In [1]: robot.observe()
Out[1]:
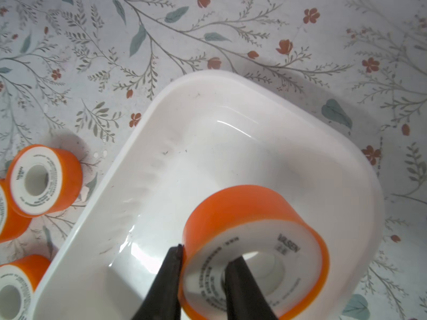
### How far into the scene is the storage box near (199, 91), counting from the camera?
0.140 meters

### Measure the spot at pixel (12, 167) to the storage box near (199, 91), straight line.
0.226 meters

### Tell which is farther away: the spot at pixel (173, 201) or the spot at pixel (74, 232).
the spot at pixel (173, 201)

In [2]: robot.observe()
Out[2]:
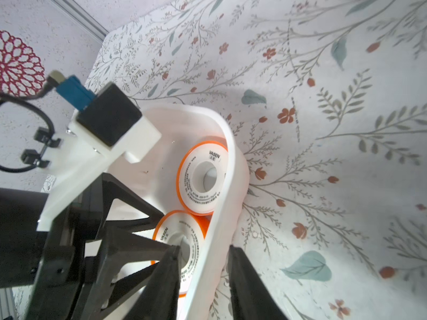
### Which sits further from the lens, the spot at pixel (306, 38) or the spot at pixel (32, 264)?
the spot at pixel (306, 38)

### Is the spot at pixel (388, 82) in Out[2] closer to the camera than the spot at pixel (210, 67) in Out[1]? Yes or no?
yes

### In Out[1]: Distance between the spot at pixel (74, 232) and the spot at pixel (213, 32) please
0.222 meters

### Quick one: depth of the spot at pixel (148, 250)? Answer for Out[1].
0.183 meters

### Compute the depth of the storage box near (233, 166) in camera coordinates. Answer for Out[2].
0.132 meters

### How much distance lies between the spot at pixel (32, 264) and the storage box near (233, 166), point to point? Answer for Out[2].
0.138 meters

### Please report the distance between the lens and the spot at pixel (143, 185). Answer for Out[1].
0.173 meters

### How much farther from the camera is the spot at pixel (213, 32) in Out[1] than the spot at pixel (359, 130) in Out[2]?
0.049 meters

